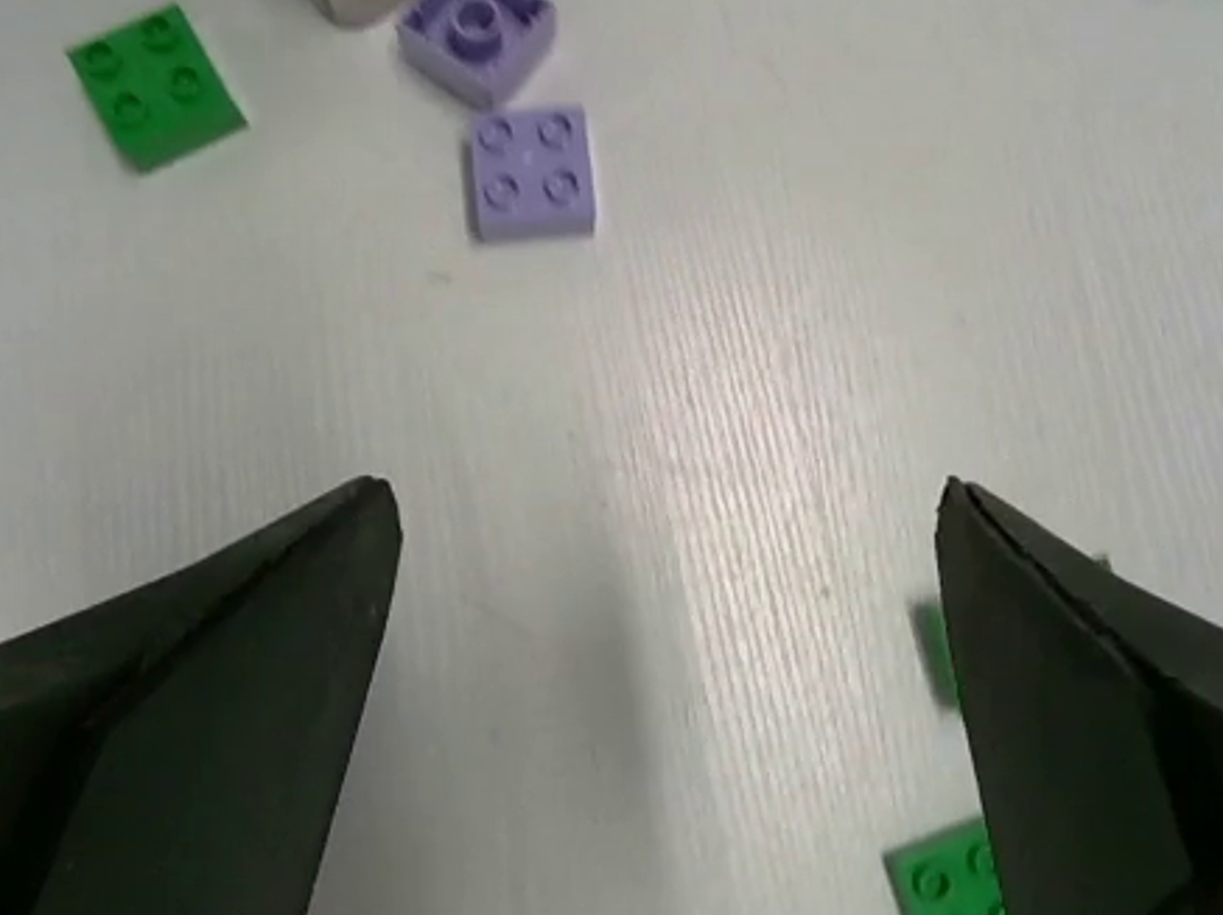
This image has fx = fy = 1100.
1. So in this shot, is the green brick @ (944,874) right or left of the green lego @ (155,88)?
right
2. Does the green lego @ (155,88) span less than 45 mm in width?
Yes.
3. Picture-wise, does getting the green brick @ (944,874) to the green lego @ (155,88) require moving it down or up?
up
